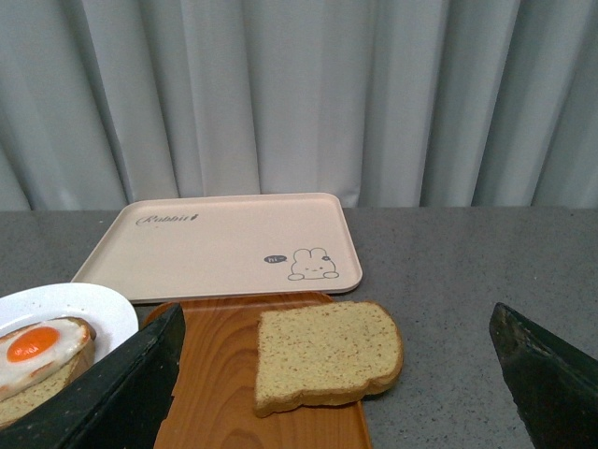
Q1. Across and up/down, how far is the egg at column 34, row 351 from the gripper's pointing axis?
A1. 25.9 cm left / 20.5 cm down.

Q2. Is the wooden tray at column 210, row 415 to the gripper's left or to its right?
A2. Left.

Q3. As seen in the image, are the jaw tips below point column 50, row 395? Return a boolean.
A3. False.

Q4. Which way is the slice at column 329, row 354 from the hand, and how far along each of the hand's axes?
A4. 2.0 cm right / 21.2 cm down / 17.1 cm forward.

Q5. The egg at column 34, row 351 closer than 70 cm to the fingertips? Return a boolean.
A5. True

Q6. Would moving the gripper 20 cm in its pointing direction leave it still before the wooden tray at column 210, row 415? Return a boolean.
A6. False

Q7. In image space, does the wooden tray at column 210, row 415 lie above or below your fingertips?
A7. Below.

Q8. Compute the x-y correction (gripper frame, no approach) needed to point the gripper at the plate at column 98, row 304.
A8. 24.2 cm left / 22.1 cm down.

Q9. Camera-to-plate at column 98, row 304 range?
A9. 42.8 cm.

